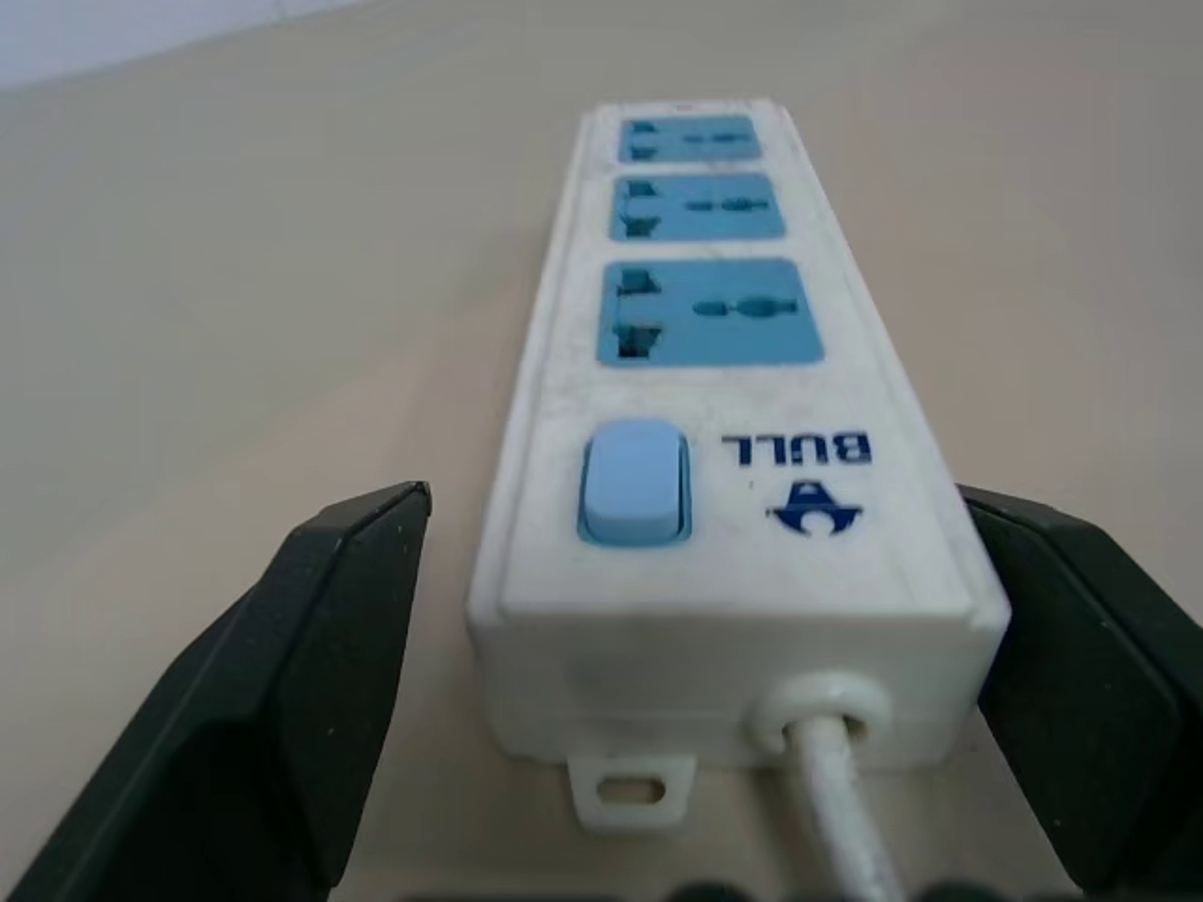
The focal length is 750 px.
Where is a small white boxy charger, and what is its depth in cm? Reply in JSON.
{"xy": [734, 574], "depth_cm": 7.5}
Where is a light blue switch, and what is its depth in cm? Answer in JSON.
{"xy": [636, 465], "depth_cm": 8.4}
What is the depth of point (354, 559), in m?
0.077
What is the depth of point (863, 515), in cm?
8.0
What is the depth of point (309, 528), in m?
0.079
